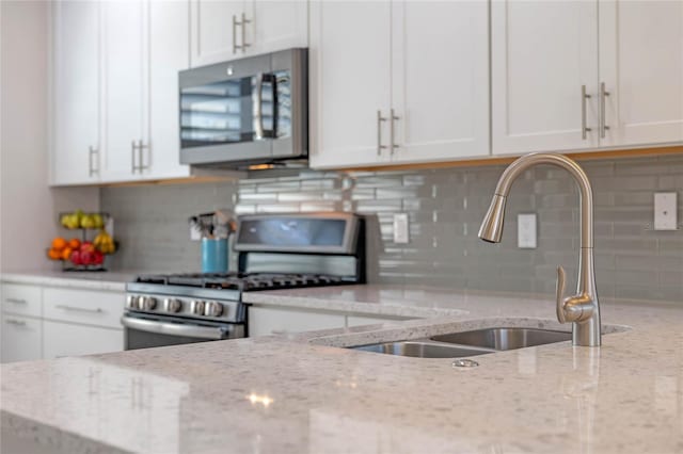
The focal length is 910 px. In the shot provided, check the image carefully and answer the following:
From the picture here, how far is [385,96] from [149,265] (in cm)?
216

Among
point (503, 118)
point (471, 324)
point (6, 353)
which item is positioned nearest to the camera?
point (471, 324)

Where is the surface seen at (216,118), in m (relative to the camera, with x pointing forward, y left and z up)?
(3.90, 0.54, 0.46)

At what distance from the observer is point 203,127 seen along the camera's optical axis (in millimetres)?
3965

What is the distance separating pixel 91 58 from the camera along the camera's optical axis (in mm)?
4746

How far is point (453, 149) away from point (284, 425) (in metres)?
2.08

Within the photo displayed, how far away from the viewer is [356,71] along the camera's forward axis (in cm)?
338

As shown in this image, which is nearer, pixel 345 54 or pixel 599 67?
pixel 599 67

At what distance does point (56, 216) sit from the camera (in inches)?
200

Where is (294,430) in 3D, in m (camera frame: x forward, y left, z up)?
(1.07, 0.06, -0.24)

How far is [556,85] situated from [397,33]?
70cm

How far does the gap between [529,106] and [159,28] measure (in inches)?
82.2

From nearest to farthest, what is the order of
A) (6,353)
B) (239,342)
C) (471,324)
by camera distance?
1. (239,342)
2. (471,324)
3. (6,353)

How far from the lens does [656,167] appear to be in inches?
115

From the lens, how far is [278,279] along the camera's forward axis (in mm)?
3650

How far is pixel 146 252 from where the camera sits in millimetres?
4984

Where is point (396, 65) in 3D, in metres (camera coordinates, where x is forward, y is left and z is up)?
(3.26, -0.20, 0.58)

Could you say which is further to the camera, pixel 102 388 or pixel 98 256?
pixel 98 256

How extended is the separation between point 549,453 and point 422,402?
282 mm

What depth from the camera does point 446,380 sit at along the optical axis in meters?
1.39

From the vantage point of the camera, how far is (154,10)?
14.1 ft

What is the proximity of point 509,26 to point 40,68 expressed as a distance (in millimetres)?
3038

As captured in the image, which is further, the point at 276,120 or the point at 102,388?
the point at 276,120
